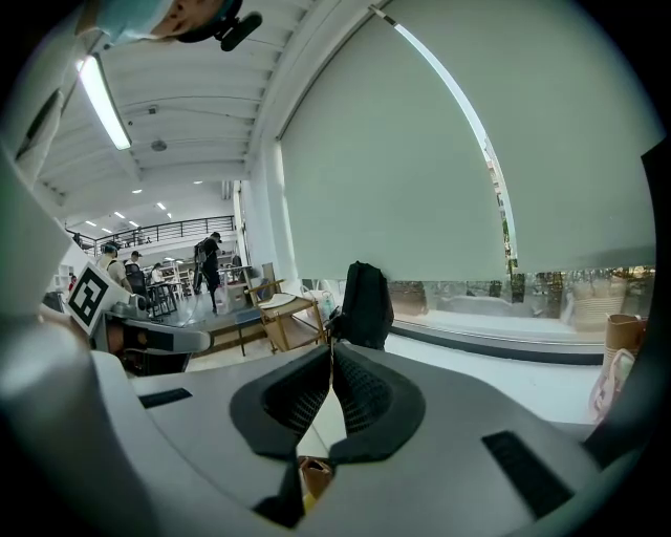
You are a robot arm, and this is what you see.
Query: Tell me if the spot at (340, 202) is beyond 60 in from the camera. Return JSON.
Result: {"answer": false}
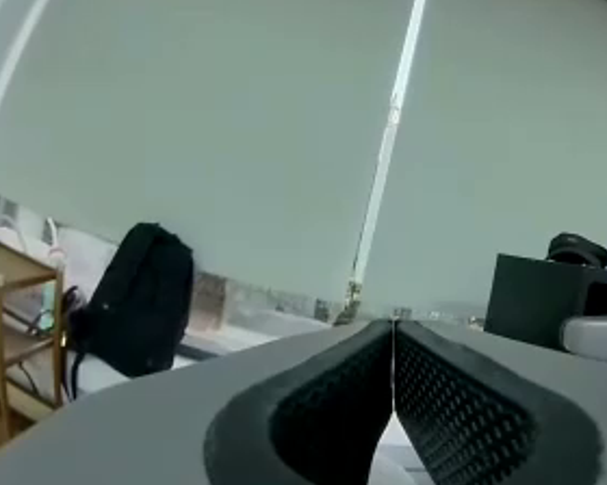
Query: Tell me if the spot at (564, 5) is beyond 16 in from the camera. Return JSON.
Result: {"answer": true}
